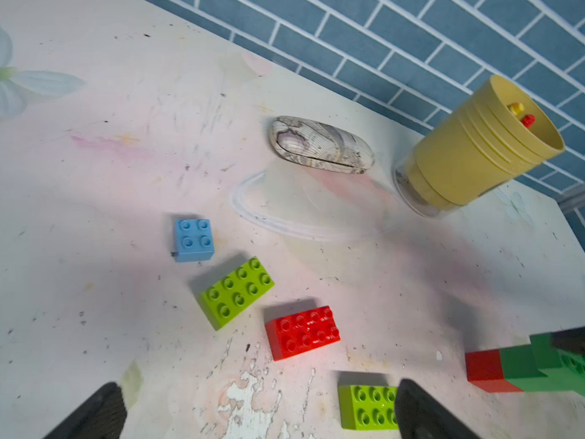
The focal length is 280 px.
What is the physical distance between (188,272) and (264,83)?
0.312 metres

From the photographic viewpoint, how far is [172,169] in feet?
0.930

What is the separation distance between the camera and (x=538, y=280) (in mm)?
539

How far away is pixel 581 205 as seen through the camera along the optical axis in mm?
773

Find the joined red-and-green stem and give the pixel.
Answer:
(531,367)

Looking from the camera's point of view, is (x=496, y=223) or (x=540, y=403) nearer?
(x=540, y=403)

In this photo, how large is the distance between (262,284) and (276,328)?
3.7cm

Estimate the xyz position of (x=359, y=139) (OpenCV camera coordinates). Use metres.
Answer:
(0.091, -0.104, 0.410)

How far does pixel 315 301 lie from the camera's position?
294 mm

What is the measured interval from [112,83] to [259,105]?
0.187 m

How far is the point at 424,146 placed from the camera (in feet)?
1.378

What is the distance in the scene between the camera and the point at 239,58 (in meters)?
0.431

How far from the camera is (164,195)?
265mm

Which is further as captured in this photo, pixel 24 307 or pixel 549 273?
pixel 549 273

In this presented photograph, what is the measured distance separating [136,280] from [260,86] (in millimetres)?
325

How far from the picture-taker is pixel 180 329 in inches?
8.60

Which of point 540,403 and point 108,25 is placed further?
point 540,403

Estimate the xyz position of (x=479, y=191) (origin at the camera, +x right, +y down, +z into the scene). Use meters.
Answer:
(0.244, -0.034, 0.405)
